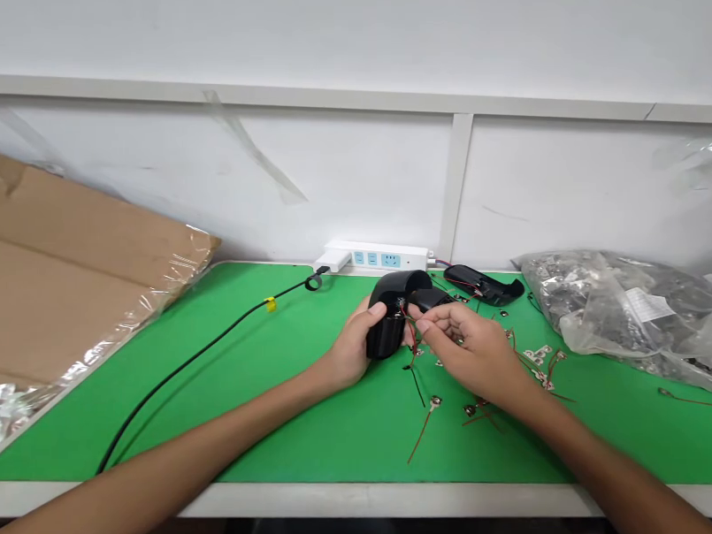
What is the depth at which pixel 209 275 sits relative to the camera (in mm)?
564

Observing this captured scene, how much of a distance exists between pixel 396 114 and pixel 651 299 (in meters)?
0.461

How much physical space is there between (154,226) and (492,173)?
48.9cm

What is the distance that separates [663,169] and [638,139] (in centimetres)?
8.3

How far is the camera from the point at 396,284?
285 mm

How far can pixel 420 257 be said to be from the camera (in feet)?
1.529

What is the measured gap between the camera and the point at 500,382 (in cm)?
22.0

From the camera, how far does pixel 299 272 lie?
21.26 inches

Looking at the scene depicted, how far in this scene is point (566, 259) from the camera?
0.391 m

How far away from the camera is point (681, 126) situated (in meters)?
0.253

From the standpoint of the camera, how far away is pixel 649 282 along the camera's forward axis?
0.319 m

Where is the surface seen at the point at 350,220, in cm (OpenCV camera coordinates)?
(-0.6, -10.5, 49.2)

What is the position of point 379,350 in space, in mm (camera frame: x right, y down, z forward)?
(27, 120, 310)

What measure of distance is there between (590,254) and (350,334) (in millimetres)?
424

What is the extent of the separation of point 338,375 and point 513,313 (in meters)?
0.276

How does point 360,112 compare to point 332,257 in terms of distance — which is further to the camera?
point 332,257

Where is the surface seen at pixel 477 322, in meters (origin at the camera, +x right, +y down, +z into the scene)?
(0.116, 0.073, 0.252)

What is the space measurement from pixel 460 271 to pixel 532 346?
0.613 feet

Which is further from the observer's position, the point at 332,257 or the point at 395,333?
the point at 332,257

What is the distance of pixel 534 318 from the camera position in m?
0.371

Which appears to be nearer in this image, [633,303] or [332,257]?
[633,303]
